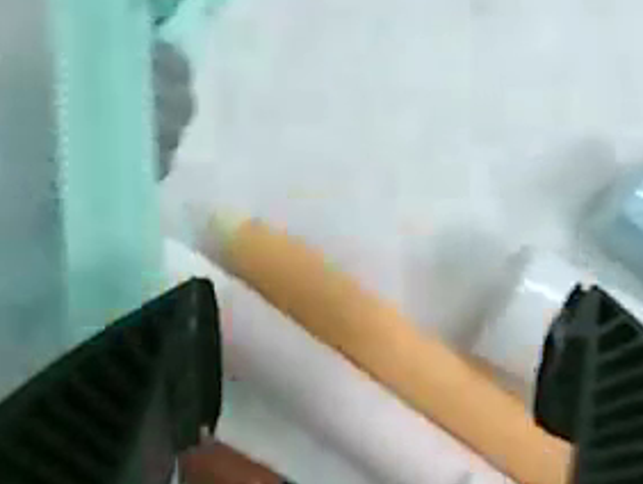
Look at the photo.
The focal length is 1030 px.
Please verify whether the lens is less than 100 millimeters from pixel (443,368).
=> no
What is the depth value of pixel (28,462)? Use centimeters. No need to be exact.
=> About 10 centimeters from the camera.
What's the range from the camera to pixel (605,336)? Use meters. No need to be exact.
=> It's roughly 0.12 meters from the lens.
